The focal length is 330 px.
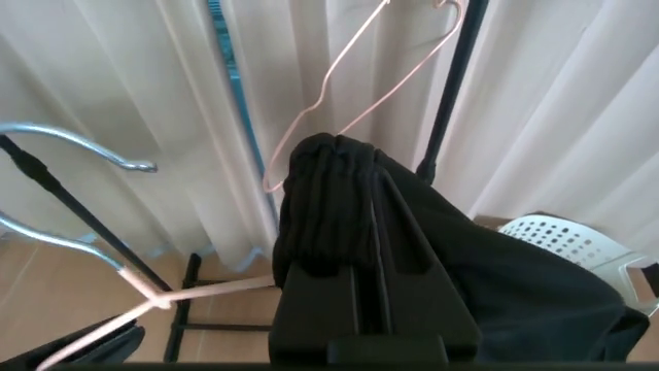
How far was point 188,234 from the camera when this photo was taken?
1.249 m

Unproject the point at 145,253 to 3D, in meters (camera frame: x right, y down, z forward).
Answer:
(-0.742, 0.276, 1.349)

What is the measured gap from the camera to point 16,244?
1.493 m

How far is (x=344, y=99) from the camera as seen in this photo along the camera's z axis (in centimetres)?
72.4

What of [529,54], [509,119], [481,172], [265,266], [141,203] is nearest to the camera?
[529,54]

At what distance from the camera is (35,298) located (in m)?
1.337

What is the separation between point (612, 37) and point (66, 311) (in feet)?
6.043

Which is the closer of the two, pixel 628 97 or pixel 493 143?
pixel 628 97

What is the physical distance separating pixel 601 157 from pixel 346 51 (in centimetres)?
65.0

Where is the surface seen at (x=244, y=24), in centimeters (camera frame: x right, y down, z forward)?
(-14.8, -29.1, 59.3)

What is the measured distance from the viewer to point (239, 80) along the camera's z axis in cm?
70.5

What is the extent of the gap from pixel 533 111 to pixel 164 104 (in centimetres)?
79.9

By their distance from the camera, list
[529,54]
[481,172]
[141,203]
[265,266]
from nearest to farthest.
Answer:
[529,54], [481,172], [141,203], [265,266]

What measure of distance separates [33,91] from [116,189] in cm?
37.1

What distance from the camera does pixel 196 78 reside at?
69.0 cm

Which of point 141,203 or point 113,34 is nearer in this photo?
point 113,34

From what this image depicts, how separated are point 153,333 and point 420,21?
134.0 centimetres

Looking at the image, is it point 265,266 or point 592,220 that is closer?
point 592,220

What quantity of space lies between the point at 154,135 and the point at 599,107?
3.206 ft

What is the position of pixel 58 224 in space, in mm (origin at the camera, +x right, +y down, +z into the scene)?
(-950, 136, 1156)

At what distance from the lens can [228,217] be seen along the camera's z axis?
1.155 metres

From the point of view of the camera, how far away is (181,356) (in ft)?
3.858

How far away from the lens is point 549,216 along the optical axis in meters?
1.017
